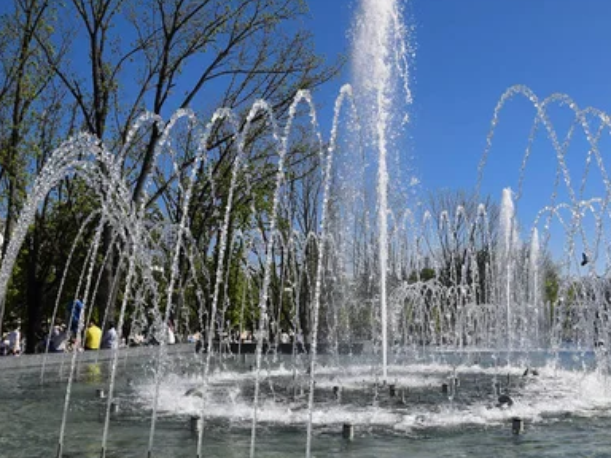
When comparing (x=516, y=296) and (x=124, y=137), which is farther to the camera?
(x=516, y=296)

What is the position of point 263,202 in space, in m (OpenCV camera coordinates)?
(-1.71, -1.09, 28.10)

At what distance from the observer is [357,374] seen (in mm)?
15791

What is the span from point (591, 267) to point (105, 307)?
1689cm

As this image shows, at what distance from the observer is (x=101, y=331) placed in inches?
918

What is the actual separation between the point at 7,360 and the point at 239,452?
12.0 m

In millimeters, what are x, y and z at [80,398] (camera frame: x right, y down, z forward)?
(-3567, 2710, 11066)

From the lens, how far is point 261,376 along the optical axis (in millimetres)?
15846

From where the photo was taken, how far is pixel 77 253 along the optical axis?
33.8m

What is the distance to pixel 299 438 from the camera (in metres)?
7.17

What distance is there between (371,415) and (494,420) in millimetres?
1553

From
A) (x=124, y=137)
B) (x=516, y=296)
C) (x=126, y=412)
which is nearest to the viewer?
(x=126, y=412)

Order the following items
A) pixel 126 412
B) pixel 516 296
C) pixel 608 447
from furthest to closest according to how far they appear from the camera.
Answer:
pixel 516 296 → pixel 126 412 → pixel 608 447

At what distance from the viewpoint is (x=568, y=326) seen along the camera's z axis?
164ft

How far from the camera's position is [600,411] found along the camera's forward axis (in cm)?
862

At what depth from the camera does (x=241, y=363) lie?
22.0 metres

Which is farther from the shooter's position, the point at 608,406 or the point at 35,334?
the point at 35,334

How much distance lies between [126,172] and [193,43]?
5617 mm

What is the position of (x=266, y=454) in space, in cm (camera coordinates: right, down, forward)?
(-36, 213, 638)

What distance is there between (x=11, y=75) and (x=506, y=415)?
19.1 meters

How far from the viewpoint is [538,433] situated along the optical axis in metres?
7.12

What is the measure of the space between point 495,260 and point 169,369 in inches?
1095

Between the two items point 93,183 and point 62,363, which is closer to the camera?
point 62,363
